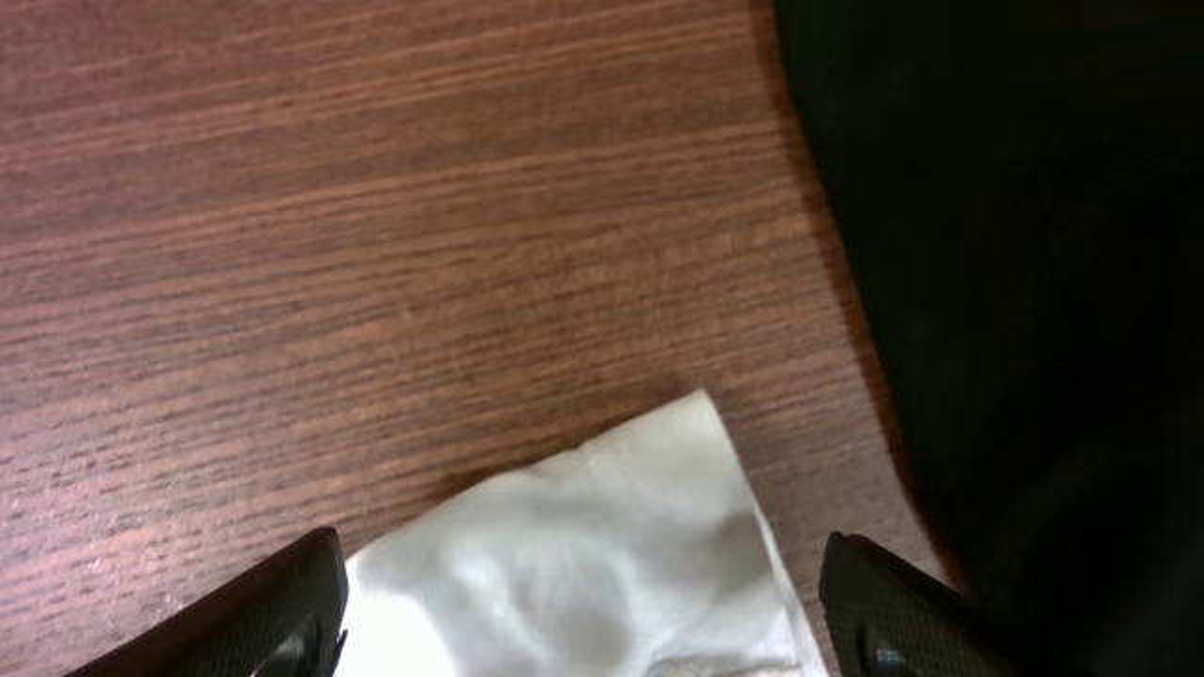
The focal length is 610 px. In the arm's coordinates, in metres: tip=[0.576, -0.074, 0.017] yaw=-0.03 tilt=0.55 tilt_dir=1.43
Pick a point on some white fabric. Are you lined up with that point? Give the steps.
White fabric: at (591, 566)
Spot straight below the gripper: (588, 535)
Offset right in the image ≈ 0.001 m
Offset up in the image ≈ -0.005 m
Image right, in the arm's axes = (cos(yaw), sin(yaw)) = (cos(-0.03), sin(-0.03)) = (1.000, -0.030)
Image up, in the arm's axes = (-sin(yaw), cos(yaw)) = (0.030, 1.000)
Move = offset right × image right + offset up × image up = 0.001 × (1.000, -0.030) + (-0.005) × (0.030, 1.000) = (0.001, -0.005) m
Goal = tip + move = (0.576, -0.074) + (0.001, -0.005) = (0.577, -0.079) m
Distance to move = √(0.001² + (-0.005)²) = 0.005 m
Lined up (within 0.02 m)? 0.005 < 0.02, so yes
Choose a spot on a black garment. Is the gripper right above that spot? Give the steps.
Black garment: at (1001, 115)
Spot straight below the gripper: (588, 535)
Offset right in the image ≈ 0.085 m
Offset up in the image ≈ 0.086 m
Image right, in the arm's axes = (cos(yaw), sin(yaw)) = (cos(-0.03), sin(-0.03)) = (1.000, -0.030)
Image up, in the arm's axes = (-sin(yaw), cos(yaw)) = (0.030, 1.000)
Move = offset right × image right + offset up × image up = 0.085 × (1.000, -0.030) + 0.086 × (0.030, 1.000) = (0.088, 0.083) m
Goal = tip + move = (0.576, -0.074) + (0.088, 0.083) = (0.664, 0.009) m
Distance to move = √(0.088² + 0.083²) = 0.121 m
Lined up (within 0.02 m)? 0.121 ≥ 0.02, so no
